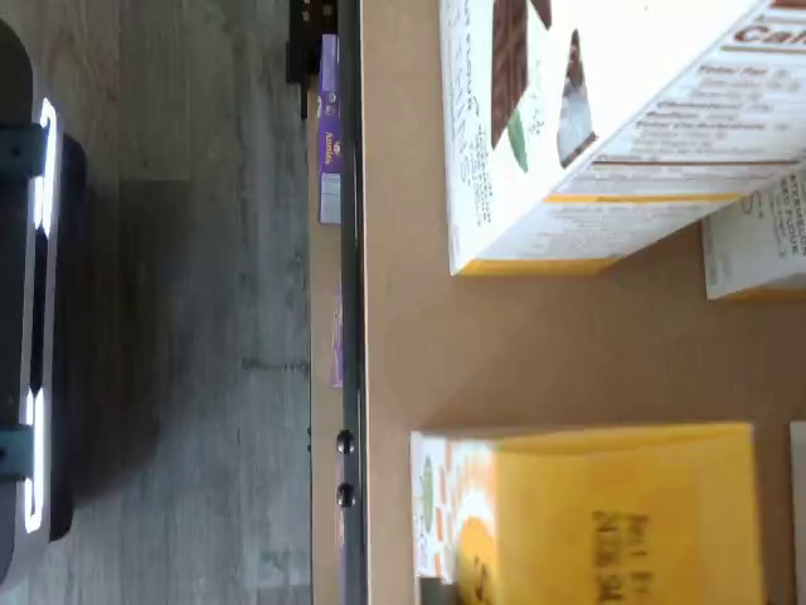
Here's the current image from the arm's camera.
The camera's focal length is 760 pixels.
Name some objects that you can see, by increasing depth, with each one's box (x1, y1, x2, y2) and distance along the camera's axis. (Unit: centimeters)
1. white box: [441, 0, 806, 275], 14.1 cm
2. white box: [703, 170, 806, 299], 24.5 cm
3. black machine with lights: [0, 20, 87, 589], 61.1 cm
4. purple box: [317, 34, 341, 224], 74.0 cm

